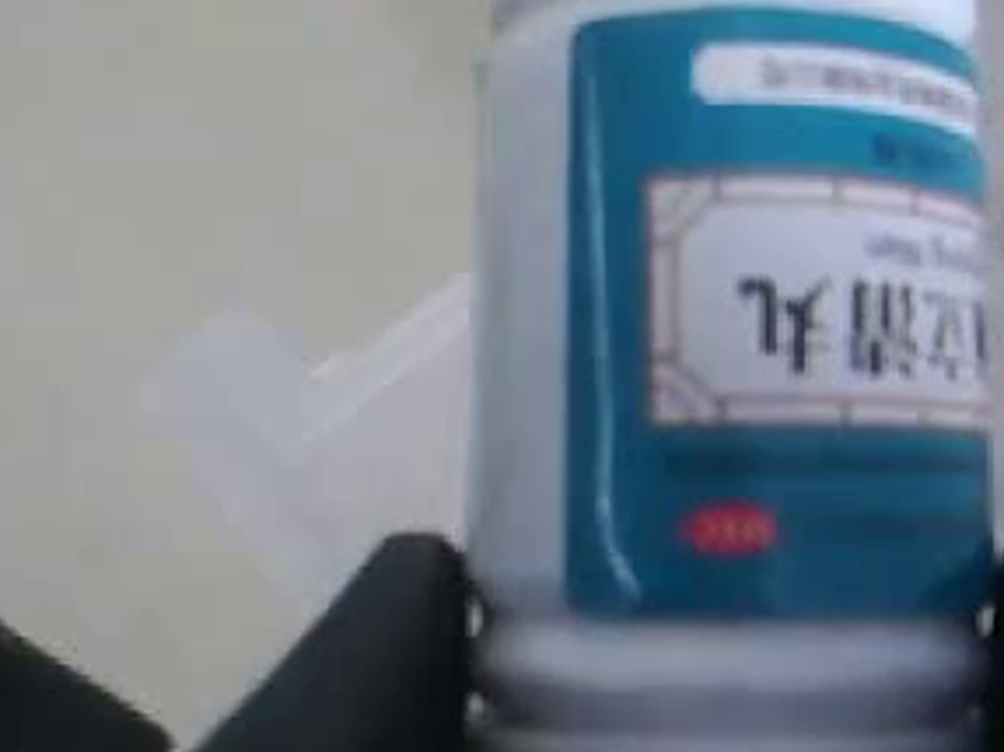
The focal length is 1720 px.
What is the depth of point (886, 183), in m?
0.104
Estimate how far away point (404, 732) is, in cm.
9.1
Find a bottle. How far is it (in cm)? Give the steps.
Location: (729, 466)
Endpoints: (474, 484), (988, 484)
Span in pixels = 988 − 474 = 514 px
Actual span ≈ 3.2 cm
Distance = focal length × actual span ÷ span in pixels = 1720 × 3.2 ÷ 514 = 10.7 cm
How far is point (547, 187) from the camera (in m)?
0.105
